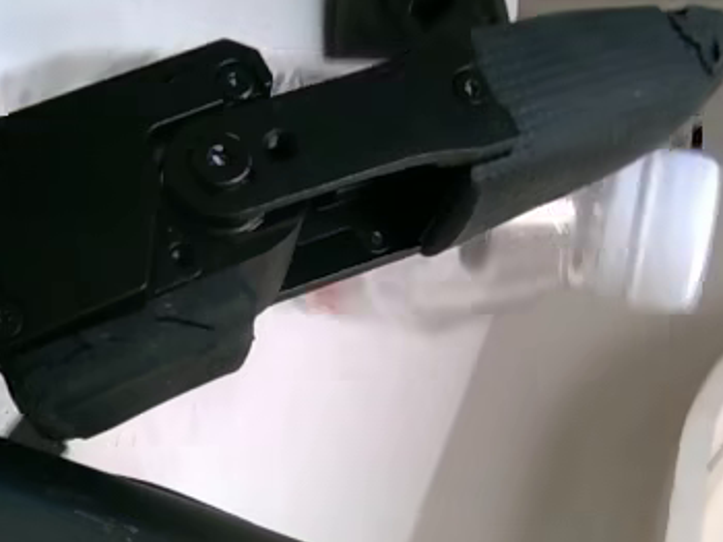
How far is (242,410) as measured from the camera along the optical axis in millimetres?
372

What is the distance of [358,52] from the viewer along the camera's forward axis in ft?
1.161

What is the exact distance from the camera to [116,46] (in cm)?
24.2

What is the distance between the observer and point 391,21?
1.120 feet

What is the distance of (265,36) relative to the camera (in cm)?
31.7
